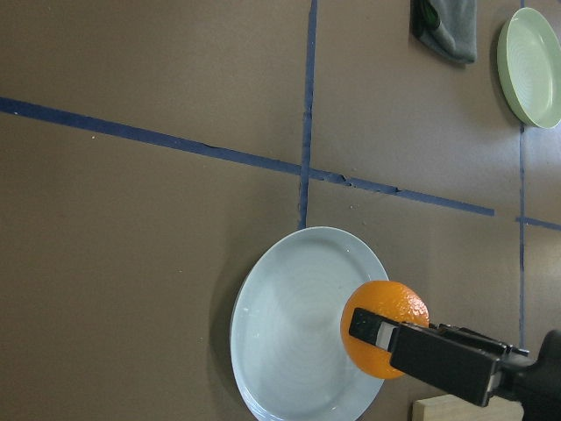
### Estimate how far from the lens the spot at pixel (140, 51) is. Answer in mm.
Approx. 317 mm.

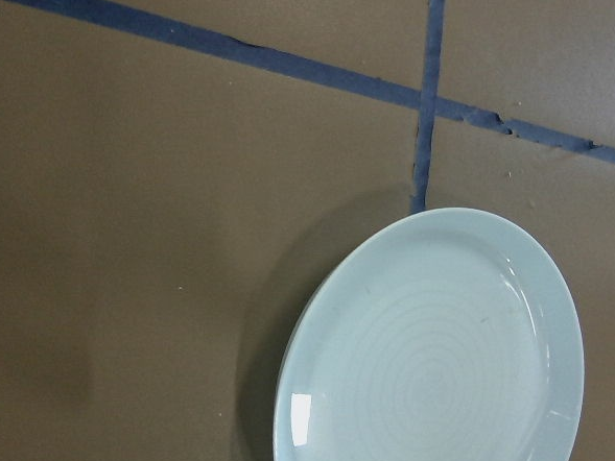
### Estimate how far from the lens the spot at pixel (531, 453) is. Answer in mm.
Approx. 271 mm.

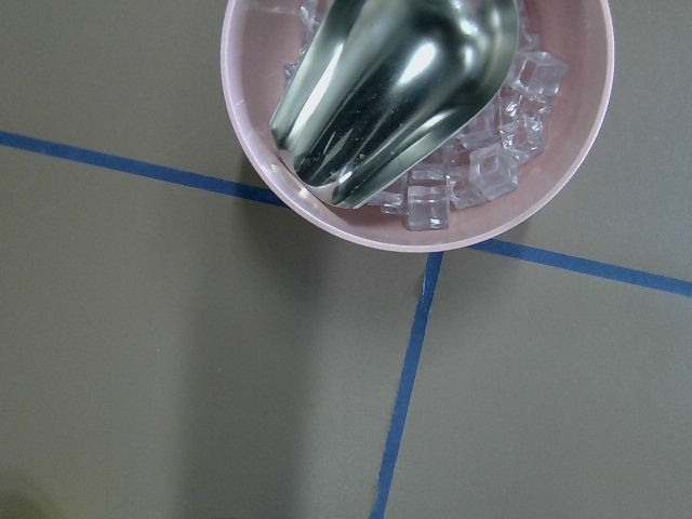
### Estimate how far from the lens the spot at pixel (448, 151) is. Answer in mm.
Approx. 299 mm.

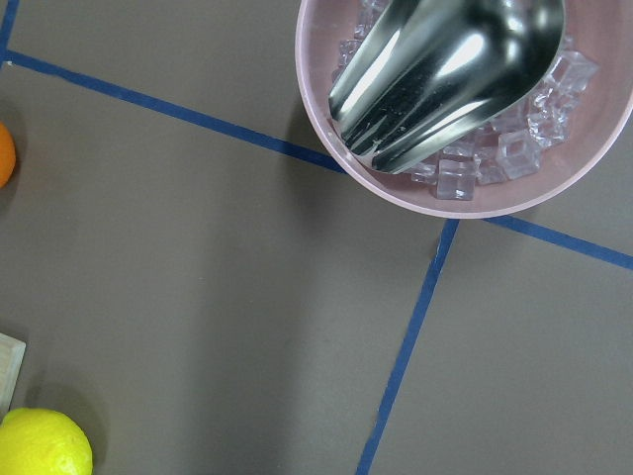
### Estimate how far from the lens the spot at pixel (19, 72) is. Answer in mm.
Approx. 384 mm.

